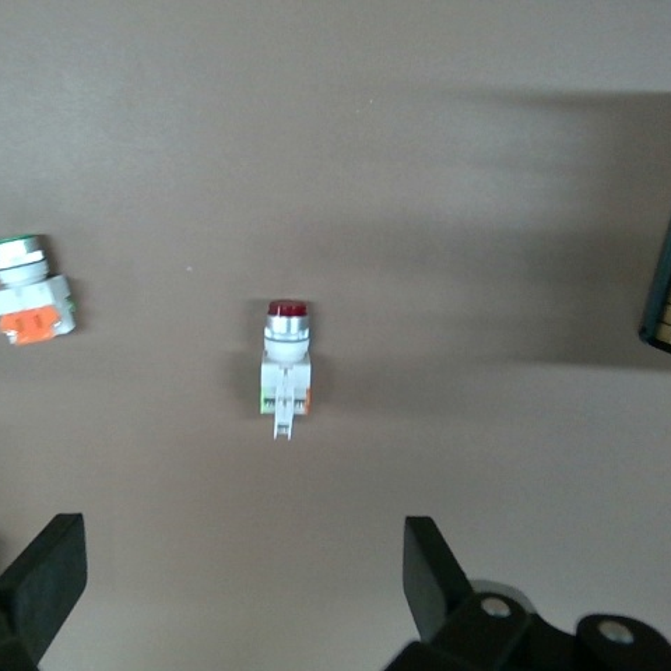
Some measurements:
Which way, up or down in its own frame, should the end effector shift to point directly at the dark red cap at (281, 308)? Up.
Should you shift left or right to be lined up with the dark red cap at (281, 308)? Right.
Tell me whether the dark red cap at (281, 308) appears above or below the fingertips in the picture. Above.
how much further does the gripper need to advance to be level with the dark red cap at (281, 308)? 0.172 m.
